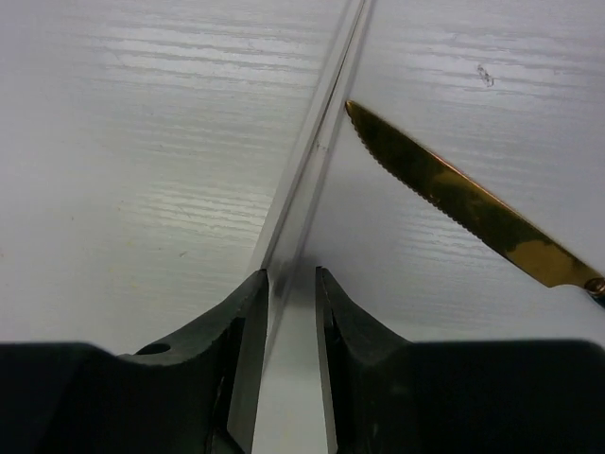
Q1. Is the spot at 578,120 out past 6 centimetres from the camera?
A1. Yes.

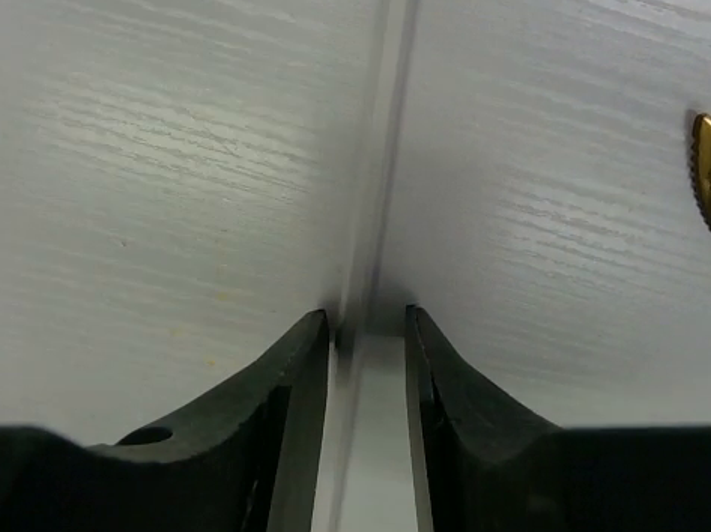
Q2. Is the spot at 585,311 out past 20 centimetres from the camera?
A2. No.

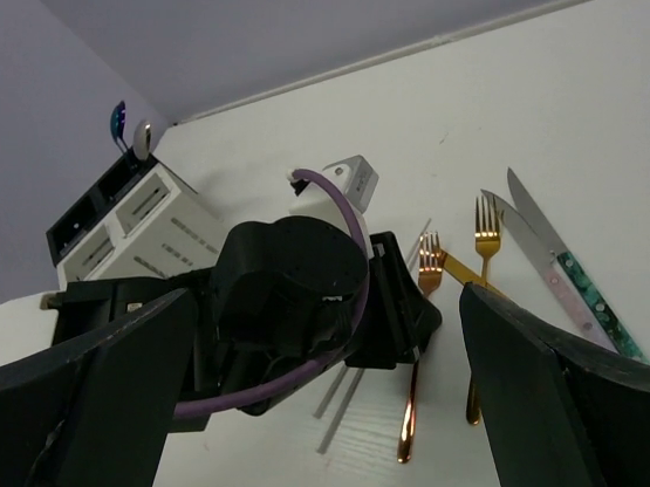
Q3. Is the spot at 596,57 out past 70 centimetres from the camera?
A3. No.

